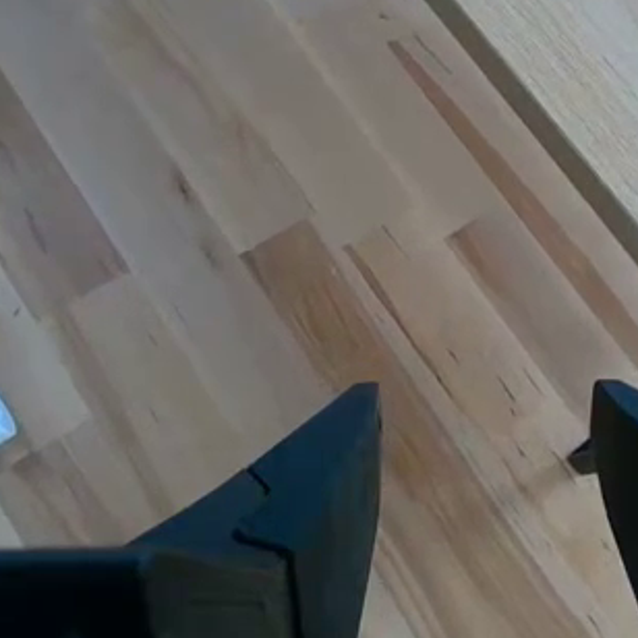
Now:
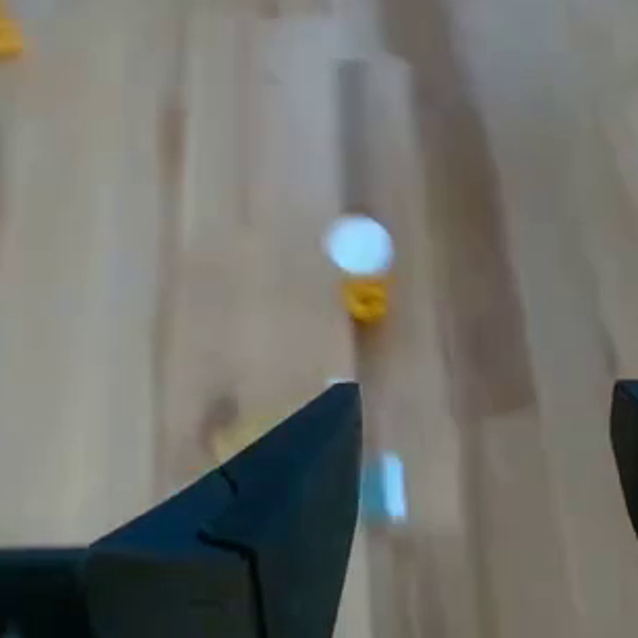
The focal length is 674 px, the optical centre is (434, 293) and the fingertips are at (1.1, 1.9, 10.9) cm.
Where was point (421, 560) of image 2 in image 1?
[60, 470]
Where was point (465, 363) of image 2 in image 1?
[24, 255]
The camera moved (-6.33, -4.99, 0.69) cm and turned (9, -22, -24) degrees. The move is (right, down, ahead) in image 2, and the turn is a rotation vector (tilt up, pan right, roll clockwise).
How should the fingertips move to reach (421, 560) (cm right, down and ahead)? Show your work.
In image 1: (60, 470)
Lens distortion: small
With the camera's turn undone = (60, 470) rotated by (-9, 22, 24) degrees = (284, 450)
Parallax in x = 284 - 421 = -137 px
Pixels from centre = 284 - 434 = -150 px
Depth = (focal length * move right - pixels from centre * move ahead) / parallax = (674 * (-6.33) - (-150) * 0.69) / (-137) = (-4266.42 - (-103.5)) / (-137) = -4162.92 / (-137) = 30.4 cm
Right of the camera = (x - centre x) * depth / focal length = (421 - 434) * 30.4 / 674 = -0.6 cm
Down from the camera = (y - centre y) * depth / focal length = (560 - 293) * 30.4 / 674 = 12.0 cm
From the fingertips = (right, down, depth) - fingertips = (-0.6, 12.0, 30.4) - (1.1, 1.9, 10.9) = (-1.7, 10.1, 19.5) cm
If I closed now, would that point be between the fingertips? no
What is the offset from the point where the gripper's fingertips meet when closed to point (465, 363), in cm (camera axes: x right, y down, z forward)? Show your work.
In image 1: (24, 255)
Lens distortion: small
With the camera's turn undone = (24, 255) rotated by (-9, 22, 24) degrees = (342, 266)
Parallax in x = 342 - 465 = -123 px
Pixels from centre = 342 - 434 = -92 px
Depth = (focal length * move right - pixels from centre * move ahead) / parallax = (674 * (-6.33) - (-92) * 0.69) / (-123) = (-4266.42 - (-63.48)) / (-123) = -4202.94 / (-123) = 34.2 cm
Right of the camera = (x - centre x) * depth / focal length = (465 - 434) * 34.2 / 674 = 1.6 cm
Down from the camera = (y - centre y) * depth / focal length = (363 - 293) * 34.2 / 674 = 3.6 cm
From the fingertips = (right, down, depth) - fingertips = (1.6, 3.6, 34.2) - (1.1, 1.9, 10.9) = (0.5, 1.7, 23.3) cm
If I closed now, would that point be between the fingertips? no
